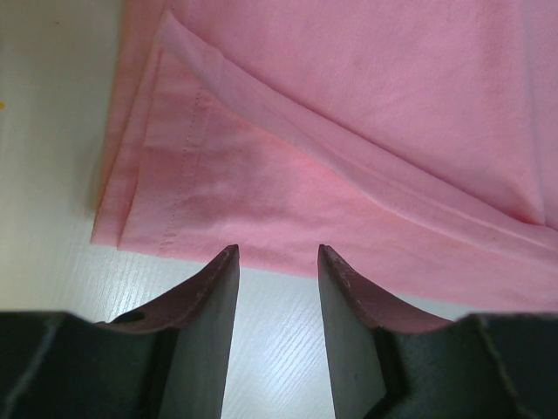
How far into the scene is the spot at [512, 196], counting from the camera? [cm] It's about 20.7 cm away.
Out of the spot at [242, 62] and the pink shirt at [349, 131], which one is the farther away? The pink shirt at [349, 131], by depth.
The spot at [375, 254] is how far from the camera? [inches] Approximately 8.0 in.
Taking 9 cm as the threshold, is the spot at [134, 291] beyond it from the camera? Yes.
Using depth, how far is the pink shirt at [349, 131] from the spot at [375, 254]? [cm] Straight line: 8.0 cm.
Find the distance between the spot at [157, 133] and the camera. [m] 0.141 m.
